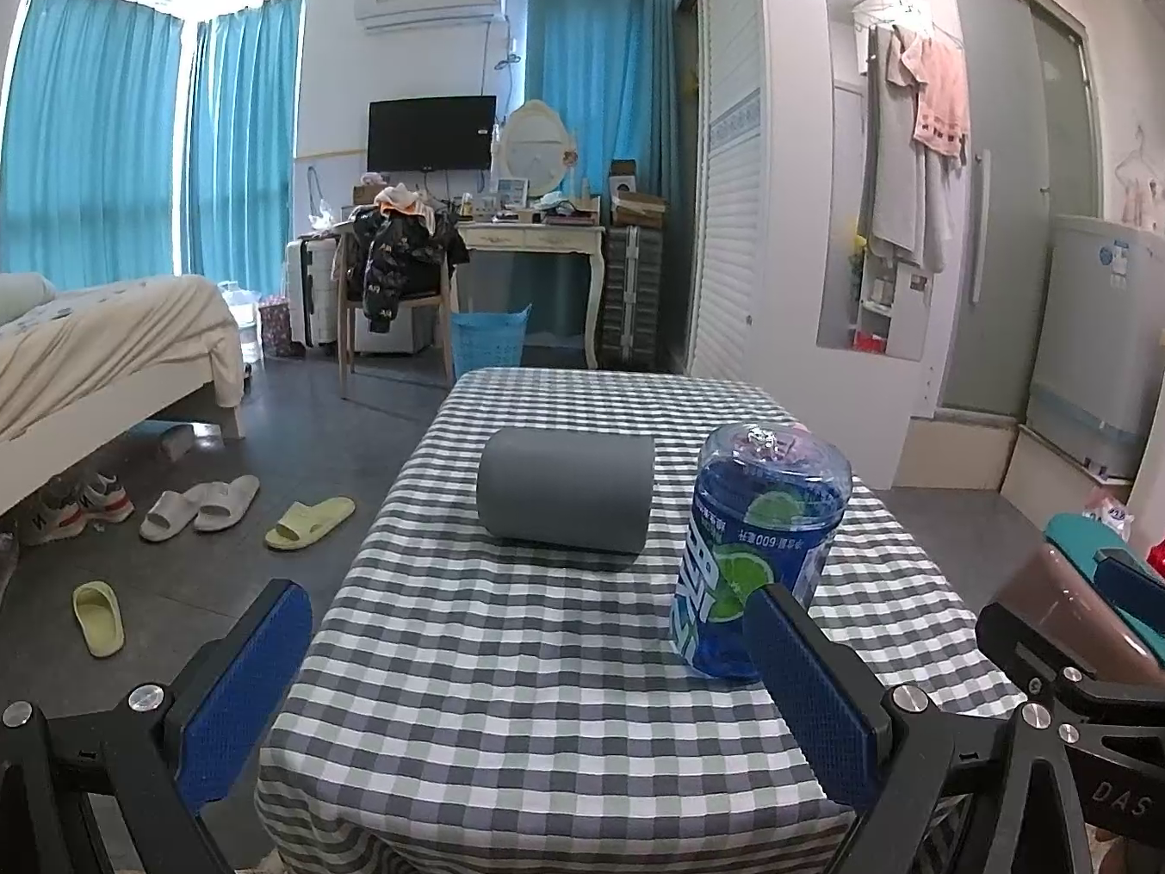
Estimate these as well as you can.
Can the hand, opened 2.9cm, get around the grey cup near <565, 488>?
No
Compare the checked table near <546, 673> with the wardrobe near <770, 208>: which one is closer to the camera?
The checked table
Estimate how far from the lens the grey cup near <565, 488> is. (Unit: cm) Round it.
30cm
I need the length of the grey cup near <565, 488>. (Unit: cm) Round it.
10cm
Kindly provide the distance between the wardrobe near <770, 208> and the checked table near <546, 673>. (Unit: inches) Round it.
53in
